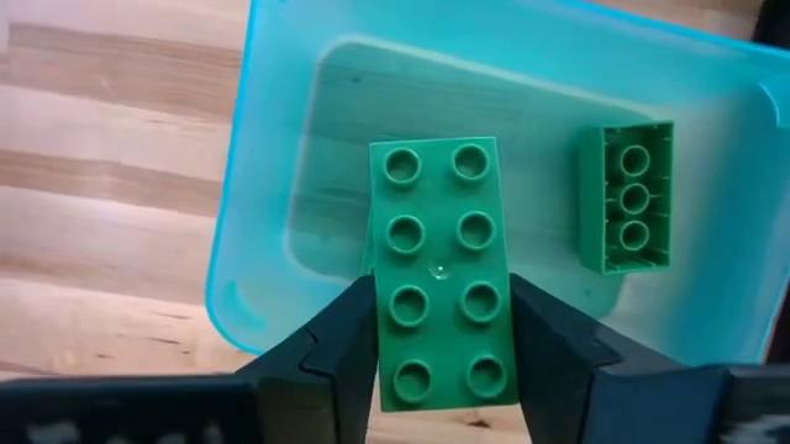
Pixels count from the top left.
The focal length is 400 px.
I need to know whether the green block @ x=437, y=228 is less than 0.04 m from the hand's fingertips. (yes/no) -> yes
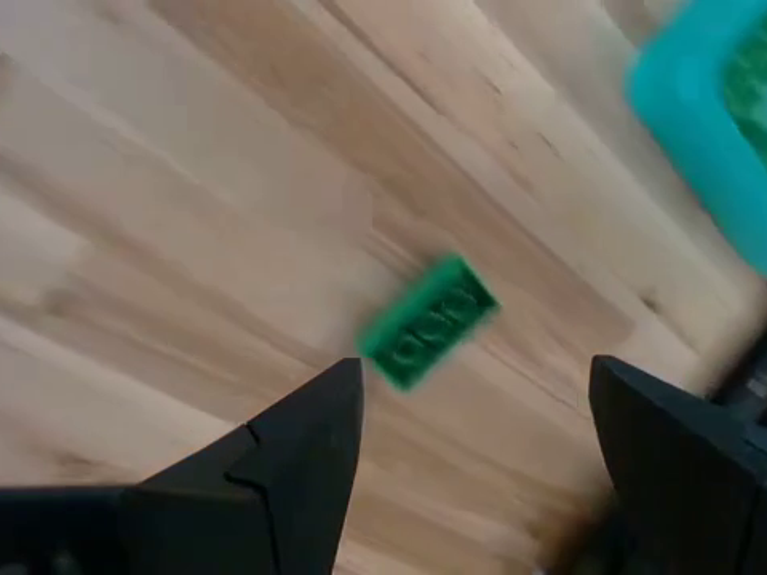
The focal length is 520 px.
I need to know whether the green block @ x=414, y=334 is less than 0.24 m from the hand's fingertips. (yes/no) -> yes
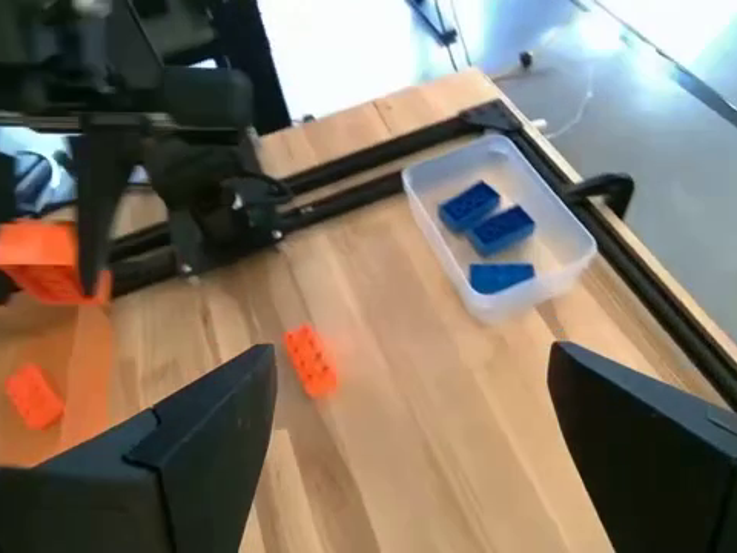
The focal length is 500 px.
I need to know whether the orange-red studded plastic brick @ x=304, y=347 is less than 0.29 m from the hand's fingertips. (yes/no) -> no
